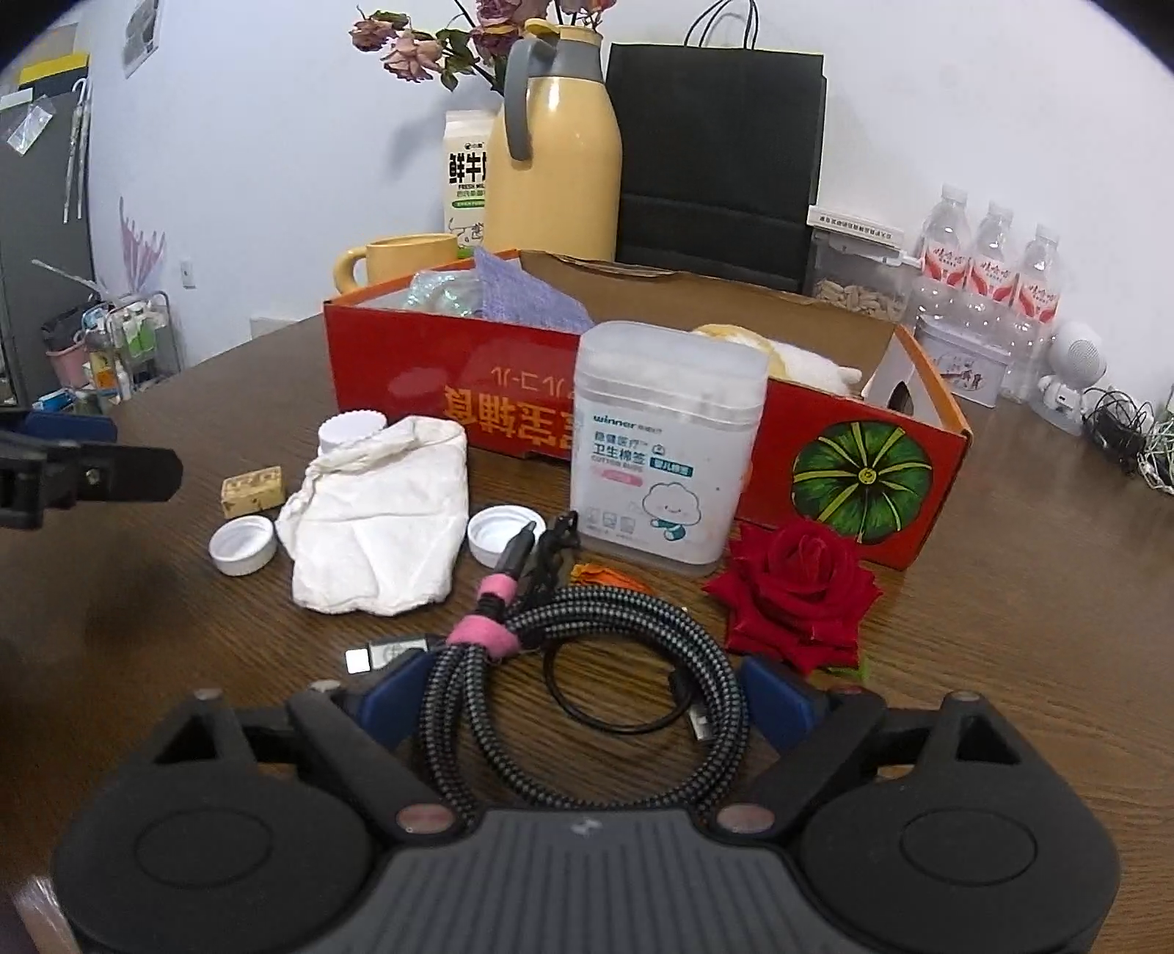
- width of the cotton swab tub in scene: 6.2 centimeters
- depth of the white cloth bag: 19.9 centimeters
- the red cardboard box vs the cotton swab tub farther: the red cardboard box
